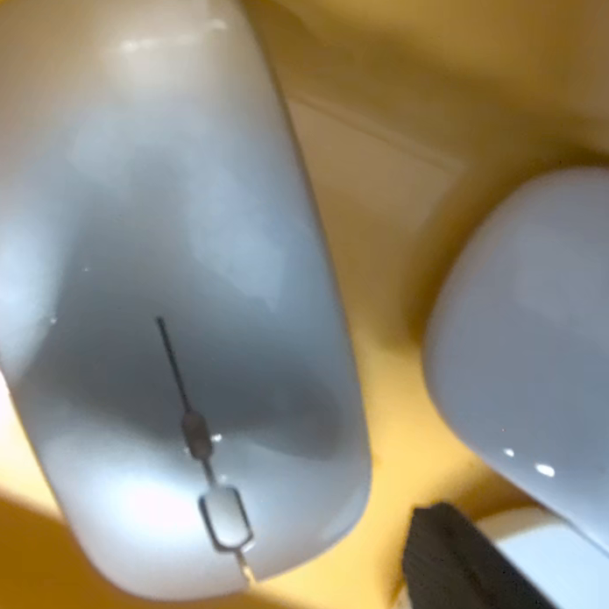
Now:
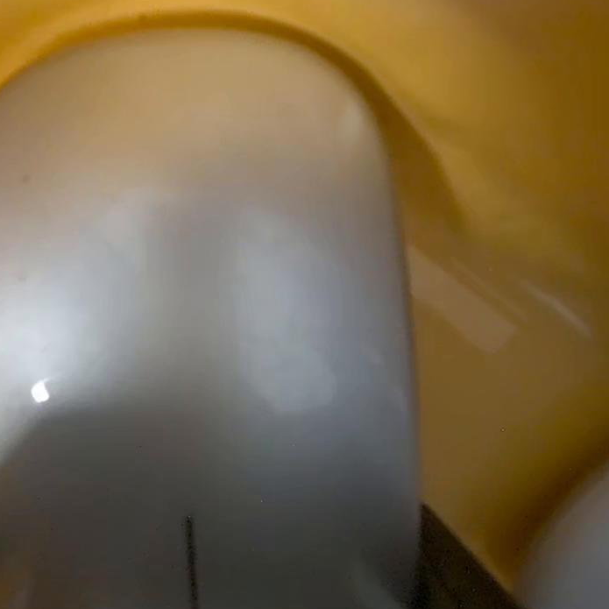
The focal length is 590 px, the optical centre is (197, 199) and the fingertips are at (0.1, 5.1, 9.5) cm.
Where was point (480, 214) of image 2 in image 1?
[345, 60]
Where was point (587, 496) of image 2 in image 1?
[463, 265]
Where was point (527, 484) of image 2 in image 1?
[421, 268]
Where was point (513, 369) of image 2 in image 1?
[398, 192]
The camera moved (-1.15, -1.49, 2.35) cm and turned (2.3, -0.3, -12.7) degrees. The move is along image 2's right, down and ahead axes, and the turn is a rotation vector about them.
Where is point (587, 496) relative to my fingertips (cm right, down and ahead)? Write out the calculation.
Same point in image 1: (463, 265)
Lens distortion: small, but non-square pixels can throw off triangulation
Depth by eye ≈ 8.8 cm
Right of the camera ≈ 5.9 cm
Down from the camera ≈ 4.2 cm
Offset = (right, down, depth) − fingertips = (5.9, 4.2, 8.8) − (0.1, 5.1, 9.5) = (5.8, -0.9, -0.7) cm
Is that point where the fingertips would close? no
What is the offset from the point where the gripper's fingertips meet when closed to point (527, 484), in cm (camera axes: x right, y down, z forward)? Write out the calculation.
Same point in image 1: (421, 268)
Lens distortion: small, but non-square pixels can throw off triangulation
Depth by eye ≈ 9.3 cm
Right of the camera ≈ 5.2 cm
Down from the camera ≈ 4.2 cm
Offset = (right, down, depth) − fingertips = (5.2, 4.2, 9.3) − (0.1, 5.1, 9.5) = (5.1, -0.9, -0.2) cm
Is that point where the fingertips would close? no
